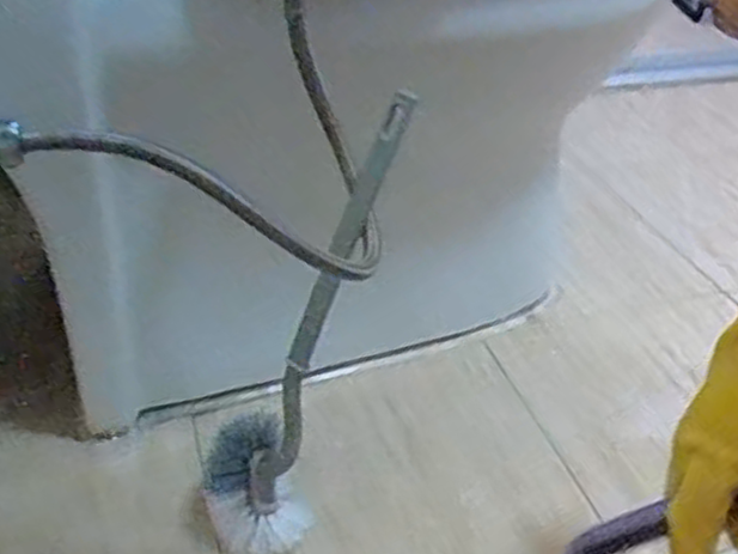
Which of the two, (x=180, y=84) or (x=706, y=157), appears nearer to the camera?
(x=180, y=84)

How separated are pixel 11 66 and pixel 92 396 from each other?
0.281 m

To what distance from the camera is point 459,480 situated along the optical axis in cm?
73.3

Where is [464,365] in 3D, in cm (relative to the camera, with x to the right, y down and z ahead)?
(9.6, 8.8, 86.9)

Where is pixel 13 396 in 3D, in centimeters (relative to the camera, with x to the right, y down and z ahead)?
(-28.9, 9.7, 70.7)

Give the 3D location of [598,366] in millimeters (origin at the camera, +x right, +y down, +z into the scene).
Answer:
(237, 93, 901)

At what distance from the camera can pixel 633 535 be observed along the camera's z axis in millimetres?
476

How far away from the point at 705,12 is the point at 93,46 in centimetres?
149.9

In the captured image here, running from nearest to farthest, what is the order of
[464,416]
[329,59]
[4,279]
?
1. [329,59]
2. [4,279]
3. [464,416]

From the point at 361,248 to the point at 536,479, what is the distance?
11.12 inches

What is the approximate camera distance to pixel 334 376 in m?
0.841

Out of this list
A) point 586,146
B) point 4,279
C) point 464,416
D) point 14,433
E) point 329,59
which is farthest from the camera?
point 586,146

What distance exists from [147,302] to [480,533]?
33.0cm

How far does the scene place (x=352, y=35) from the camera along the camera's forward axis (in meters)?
0.581

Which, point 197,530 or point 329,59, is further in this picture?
point 197,530

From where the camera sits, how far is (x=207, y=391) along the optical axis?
79.9 cm

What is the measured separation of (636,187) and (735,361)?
1084mm

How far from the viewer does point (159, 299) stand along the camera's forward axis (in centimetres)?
72.9

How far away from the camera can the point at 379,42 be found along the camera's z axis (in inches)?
23.39

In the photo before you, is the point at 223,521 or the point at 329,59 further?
the point at 223,521

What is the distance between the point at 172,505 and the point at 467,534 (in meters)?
0.238

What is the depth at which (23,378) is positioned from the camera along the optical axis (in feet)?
2.303

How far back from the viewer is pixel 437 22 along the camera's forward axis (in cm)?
61.0
